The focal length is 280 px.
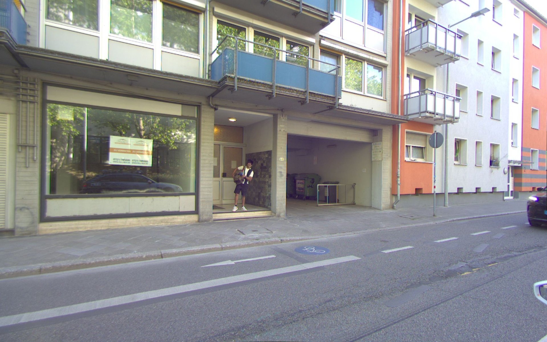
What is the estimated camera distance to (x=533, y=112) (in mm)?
20076

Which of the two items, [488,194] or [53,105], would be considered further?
[488,194]

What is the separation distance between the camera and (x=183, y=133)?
9287 mm

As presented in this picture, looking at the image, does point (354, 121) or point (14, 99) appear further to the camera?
point (354, 121)

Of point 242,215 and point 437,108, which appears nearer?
point 242,215

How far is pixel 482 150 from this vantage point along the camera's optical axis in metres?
16.3

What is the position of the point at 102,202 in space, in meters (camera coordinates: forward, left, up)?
(7.05, 4.35, -0.71)

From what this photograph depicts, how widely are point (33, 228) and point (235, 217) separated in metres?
4.82

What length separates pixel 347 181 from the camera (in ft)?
45.9

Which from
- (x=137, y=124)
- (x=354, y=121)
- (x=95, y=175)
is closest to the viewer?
(x=137, y=124)

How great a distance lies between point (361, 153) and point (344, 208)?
3.21 metres

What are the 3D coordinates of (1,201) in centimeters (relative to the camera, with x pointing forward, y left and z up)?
(607, 594, -59)

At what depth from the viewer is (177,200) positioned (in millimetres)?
7938

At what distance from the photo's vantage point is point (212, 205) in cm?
987

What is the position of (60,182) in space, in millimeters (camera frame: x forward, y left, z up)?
(10714, 8225, -359)

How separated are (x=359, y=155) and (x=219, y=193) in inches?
267

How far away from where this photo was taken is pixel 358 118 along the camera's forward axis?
36.9 feet

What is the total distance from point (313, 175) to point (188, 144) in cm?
825

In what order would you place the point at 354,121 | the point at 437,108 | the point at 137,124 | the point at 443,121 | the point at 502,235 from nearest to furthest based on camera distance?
the point at 502,235
the point at 137,124
the point at 354,121
the point at 437,108
the point at 443,121

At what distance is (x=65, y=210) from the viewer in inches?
263

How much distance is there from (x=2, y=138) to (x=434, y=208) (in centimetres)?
1450

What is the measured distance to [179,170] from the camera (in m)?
9.78

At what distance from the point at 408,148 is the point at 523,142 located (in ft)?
39.6
